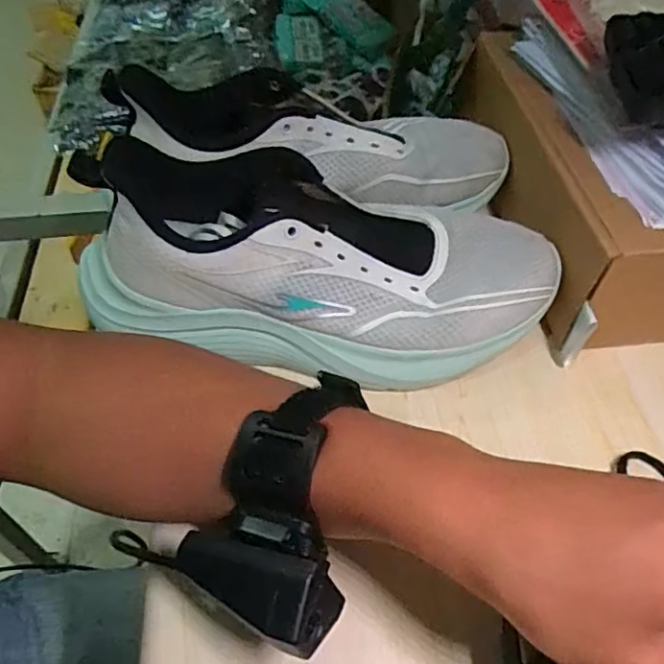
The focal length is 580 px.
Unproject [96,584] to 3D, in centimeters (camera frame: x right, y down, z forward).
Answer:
(-19.5, 21.0, 48.4)

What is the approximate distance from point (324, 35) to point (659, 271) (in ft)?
3.85

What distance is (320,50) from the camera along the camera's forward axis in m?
1.30

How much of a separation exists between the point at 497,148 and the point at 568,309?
0.450 ft

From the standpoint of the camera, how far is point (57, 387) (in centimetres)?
27.0

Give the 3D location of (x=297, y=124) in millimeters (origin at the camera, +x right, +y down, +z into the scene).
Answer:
(-21, -127, 358)

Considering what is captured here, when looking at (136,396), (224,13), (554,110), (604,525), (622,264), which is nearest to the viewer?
(604,525)

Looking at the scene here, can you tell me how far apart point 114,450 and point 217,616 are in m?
0.09

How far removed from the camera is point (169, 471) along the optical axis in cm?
26.3

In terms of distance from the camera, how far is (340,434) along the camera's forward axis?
0.24m

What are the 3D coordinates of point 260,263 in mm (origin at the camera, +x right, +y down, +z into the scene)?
(-37, -36, 306)

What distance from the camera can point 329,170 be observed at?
15.06 inches

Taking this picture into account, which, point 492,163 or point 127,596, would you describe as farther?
point 127,596

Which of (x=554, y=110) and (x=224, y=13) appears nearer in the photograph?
(x=554, y=110)

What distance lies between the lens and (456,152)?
16.09 inches

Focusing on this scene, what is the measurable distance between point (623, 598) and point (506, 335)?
0.18 m

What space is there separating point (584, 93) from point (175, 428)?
322 mm

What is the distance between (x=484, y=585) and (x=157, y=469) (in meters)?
0.15

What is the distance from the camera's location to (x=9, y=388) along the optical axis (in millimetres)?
267

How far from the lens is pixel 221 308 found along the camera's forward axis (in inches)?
12.73

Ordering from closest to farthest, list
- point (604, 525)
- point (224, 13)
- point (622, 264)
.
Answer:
point (604, 525), point (622, 264), point (224, 13)

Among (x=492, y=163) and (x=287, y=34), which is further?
(x=287, y=34)

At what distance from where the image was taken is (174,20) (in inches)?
49.24
